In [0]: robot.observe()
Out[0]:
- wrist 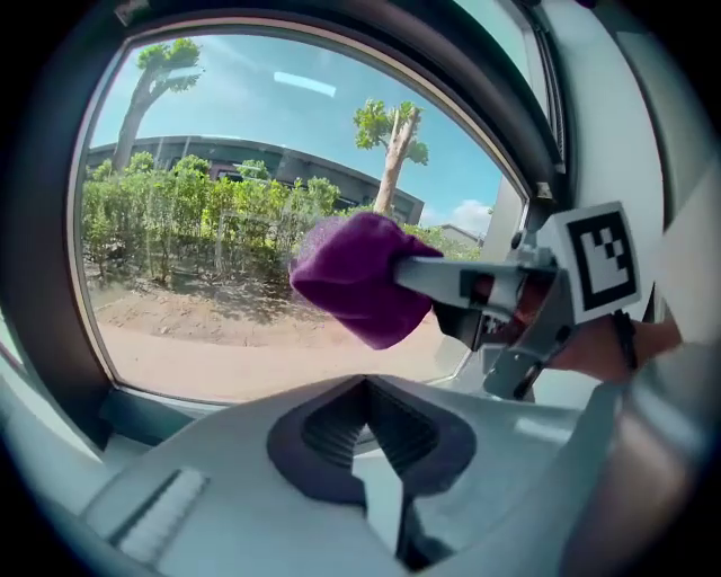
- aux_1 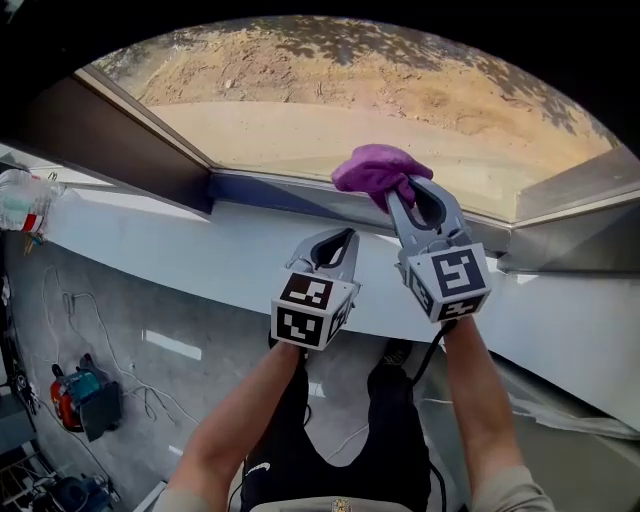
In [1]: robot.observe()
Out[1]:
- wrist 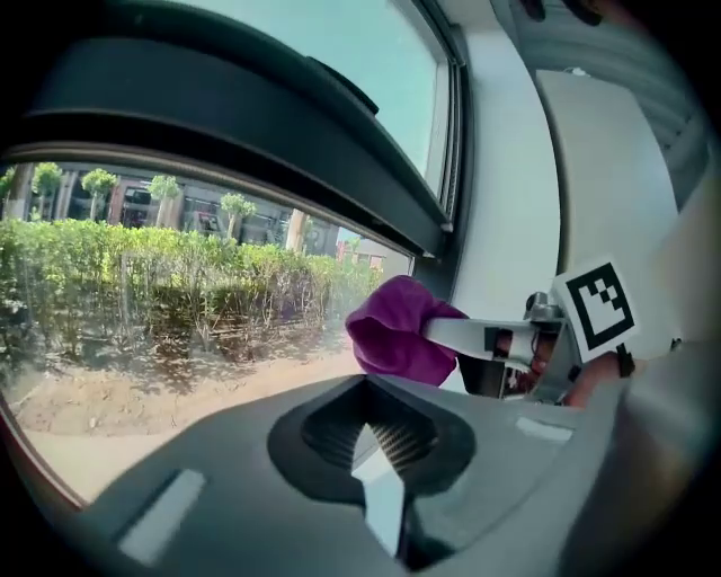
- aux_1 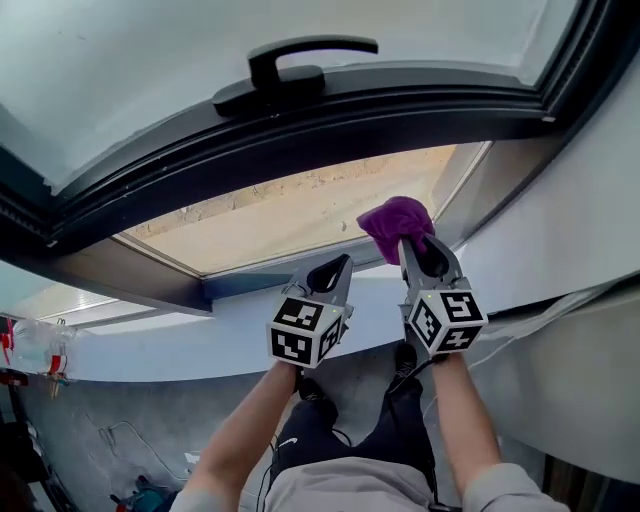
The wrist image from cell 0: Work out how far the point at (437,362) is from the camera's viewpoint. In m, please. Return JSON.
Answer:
{"estimate_m": 0.602}
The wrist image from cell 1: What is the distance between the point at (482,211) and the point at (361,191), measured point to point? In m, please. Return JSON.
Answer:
{"estimate_m": 0.429}
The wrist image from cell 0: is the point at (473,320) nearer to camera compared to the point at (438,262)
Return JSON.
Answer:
{"estimate": false}
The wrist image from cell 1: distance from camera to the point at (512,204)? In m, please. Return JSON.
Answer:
{"estimate_m": 0.364}
